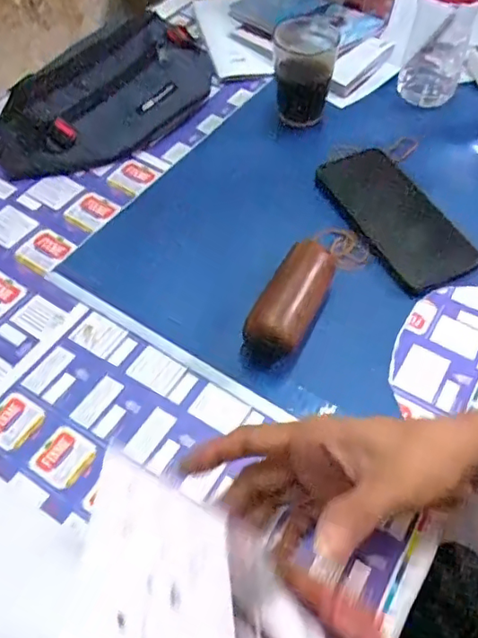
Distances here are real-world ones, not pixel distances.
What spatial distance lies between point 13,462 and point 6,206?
0.832 ft

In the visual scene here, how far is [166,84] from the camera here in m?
0.583

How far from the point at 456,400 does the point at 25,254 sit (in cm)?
37.5

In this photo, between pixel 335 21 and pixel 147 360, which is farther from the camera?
pixel 335 21

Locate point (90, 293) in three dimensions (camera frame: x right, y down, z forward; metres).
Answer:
(-0.123, -0.021, 0.469)

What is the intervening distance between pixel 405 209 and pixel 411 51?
238mm

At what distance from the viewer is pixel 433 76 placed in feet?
1.992

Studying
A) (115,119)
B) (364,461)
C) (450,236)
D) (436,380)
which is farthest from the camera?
(115,119)

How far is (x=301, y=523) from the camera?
35.6 cm

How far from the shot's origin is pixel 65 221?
0.516m

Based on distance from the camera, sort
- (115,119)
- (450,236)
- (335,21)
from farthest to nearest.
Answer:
(335,21)
(115,119)
(450,236)

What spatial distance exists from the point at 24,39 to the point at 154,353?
0.527 metres

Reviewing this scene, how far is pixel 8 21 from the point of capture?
0.682 m

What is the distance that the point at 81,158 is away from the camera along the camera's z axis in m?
0.563

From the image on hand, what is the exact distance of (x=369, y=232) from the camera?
49.9cm

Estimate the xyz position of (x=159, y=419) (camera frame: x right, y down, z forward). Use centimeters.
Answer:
(-5.6, 7.1, 40.4)

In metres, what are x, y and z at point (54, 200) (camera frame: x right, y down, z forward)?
(-0.176, -0.113, 0.534)

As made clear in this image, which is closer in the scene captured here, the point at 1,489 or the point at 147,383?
the point at 1,489

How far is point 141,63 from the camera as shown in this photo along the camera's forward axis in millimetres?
579

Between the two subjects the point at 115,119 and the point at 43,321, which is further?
the point at 115,119

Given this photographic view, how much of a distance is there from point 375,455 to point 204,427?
0.487 feet

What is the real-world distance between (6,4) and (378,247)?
550 mm

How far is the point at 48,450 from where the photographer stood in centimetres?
39.2
